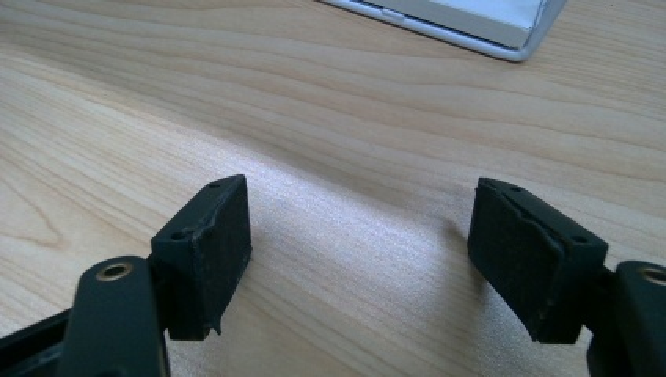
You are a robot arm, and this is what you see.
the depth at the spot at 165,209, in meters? 0.111
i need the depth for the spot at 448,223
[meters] 0.109
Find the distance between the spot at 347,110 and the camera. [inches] 5.1
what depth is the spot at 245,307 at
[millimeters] 97
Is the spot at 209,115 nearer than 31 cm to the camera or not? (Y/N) Y
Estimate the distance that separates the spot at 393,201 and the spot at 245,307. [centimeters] 5.6
